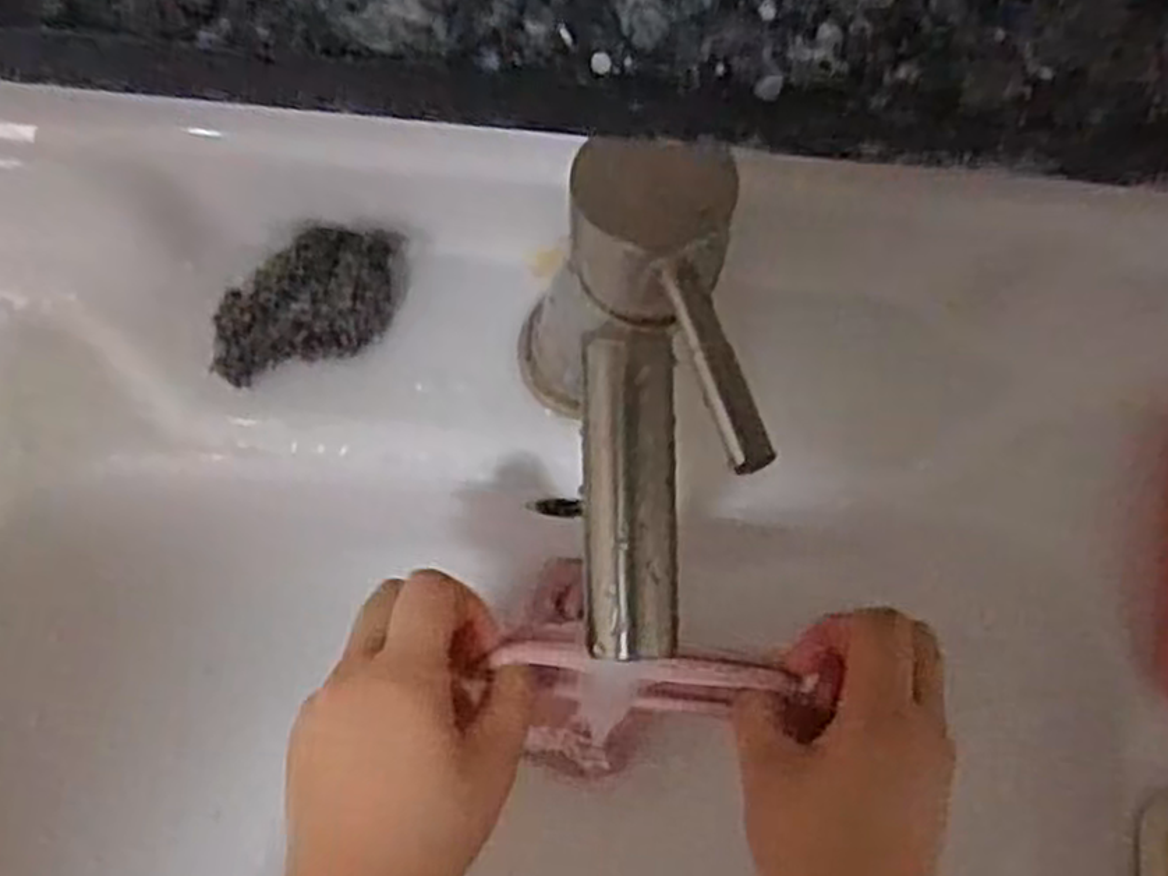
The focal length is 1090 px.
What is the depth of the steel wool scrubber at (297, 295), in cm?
42.3
